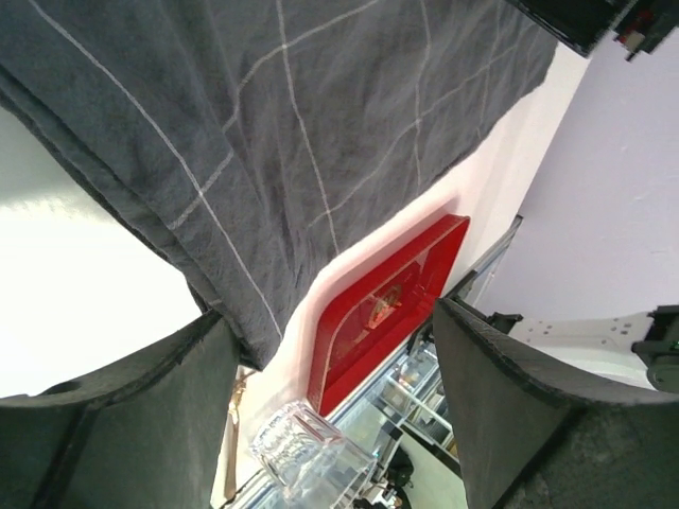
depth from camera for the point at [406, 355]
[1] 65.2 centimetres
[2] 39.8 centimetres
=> [1]
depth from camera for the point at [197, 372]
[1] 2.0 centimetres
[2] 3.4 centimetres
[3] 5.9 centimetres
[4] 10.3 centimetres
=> [4]
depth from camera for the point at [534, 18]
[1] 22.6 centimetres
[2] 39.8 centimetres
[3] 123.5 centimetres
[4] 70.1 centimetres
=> [1]
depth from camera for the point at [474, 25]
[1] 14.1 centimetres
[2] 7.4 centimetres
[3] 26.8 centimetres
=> [3]
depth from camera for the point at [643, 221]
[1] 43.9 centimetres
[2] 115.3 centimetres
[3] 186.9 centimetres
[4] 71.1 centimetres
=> [4]
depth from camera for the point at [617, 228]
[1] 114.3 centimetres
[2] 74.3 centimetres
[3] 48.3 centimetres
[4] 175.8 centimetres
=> [2]
